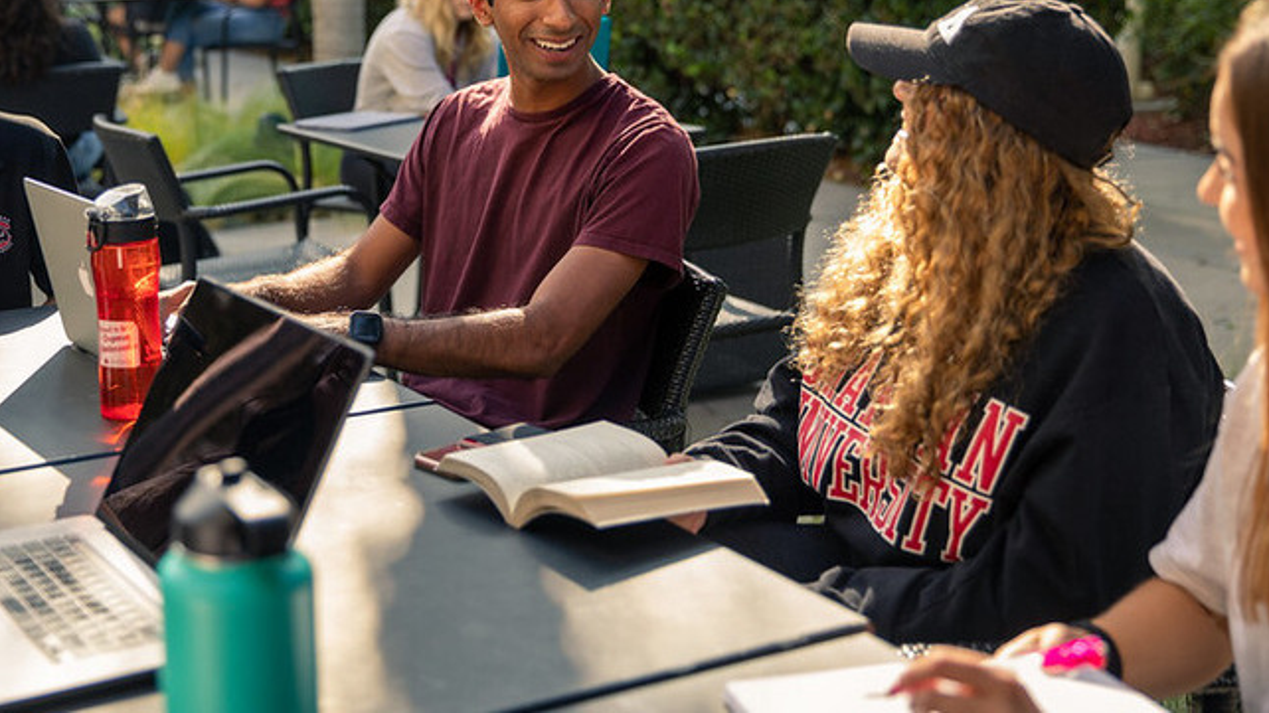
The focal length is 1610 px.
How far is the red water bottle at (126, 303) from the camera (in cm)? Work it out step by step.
Edges: (118, 185), (136, 418)
True size ~ 35.5 cm
Size in the image = sqrt((136 - 118)**2 + (418 - 185)**2) = 234 px
Depth = focal length * true size / size in the image = 1610 * 35.5 / 234 = 244.3 cm
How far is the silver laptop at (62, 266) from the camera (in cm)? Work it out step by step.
Edges: (48, 184), (92, 354)
True size ~ 30.2 cm
Size in the image = sqrt((92 - 48)**2 + (354 - 184)**2) = 176 px
Depth = focal length * true size / size in the image = 1610 * 30.2 / 176 = 276.3 cm
